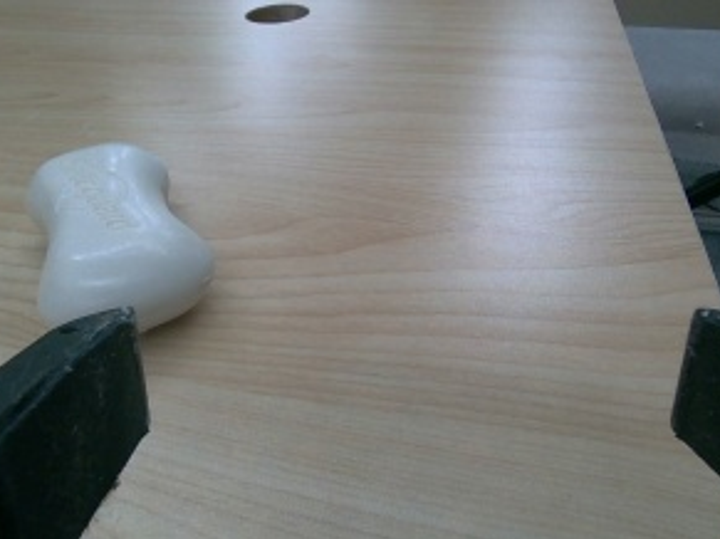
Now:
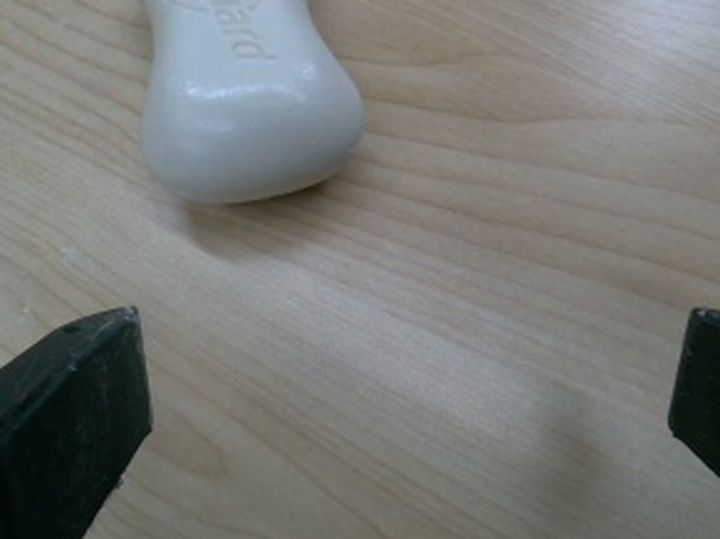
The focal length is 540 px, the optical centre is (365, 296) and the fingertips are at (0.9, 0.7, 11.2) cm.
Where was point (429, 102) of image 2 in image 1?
[269, 253]
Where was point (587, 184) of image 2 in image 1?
[397, 278]
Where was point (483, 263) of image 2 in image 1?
[325, 343]
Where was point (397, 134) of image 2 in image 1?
[247, 277]
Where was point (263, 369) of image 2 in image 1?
[148, 458]
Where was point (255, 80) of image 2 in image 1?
[125, 241]
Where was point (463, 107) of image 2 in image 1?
[296, 251]
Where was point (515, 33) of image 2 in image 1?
[328, 204]
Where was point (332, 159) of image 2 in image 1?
[191, 287]
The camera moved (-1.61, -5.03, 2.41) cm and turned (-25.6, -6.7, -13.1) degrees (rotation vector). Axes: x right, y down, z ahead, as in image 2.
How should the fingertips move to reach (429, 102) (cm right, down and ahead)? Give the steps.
Same point in image 1: (269, 253)
Lens distortion: small
With the camera's turn undone = (269, 253) rotated by (25.6, 6.7, 13.1) degrees = (368, -31)
Disparity in y = -31 − 102 = -133 px
Pixels from centre = -31 − 296 = -327 px
Depth = (focal length × move down − pixels from centre × move ahead) / disparity = (540 × (-5.03) − (-327) × 2.41) / (-133) = (-2716.2 − (-788.07)) / (-133) = -1928.13 / (-133) = 14.5 cm
Right of the camera = (x − centre x) × depth / focal length = (429 − 365) × 14.5 / 540 = 1.7 cm
Down from the camera = (y − centre y) × depth / focal length = (102 − 296) × 14.5 / 540 = -5.2 cm
Offset = (right, down, depth) − fingertips = (1.7, -5.2, 14.5) − (0.9, 0.7, 11.2) = (0.8, -5.9, 3.3) cm
Between the fingers? no
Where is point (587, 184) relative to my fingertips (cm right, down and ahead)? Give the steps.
Same point in image 1: (397, 278)
Lens distortion: small
With the camera's turn undone = (397, 278) rotated by (25.6, 6.7, 13.1) degrees = (504, 32)
Disparity in y = 32 − 184 = -152 px
Pixels from centre = 32 − 296 = -264 px
Depth = (focal length × move down − pixels from centre × move ahead) / disparity = (540 × (-5.03) − (-264) × 2.41) / (-152) = (-2716.2 − (-636.24)) / (-152) = -2079.96 / (-152) = 13.7 cm
Right of the camera = (x − centre x) × depth / focal length = (587 − 365) × 13.7 / 540 = 5.6 cm
Down from the camera = (y − centre y) × depth / focal length = (184 − 296) × 13.7 / 540 = -2.8 cm
Offset = (right, down, depth) − fingertips = (5.6, -2.8, 13.7) − (0.9, 0.7, 11.2) = (4.7, -3.5, 2.5) cm
Between the fingers? no
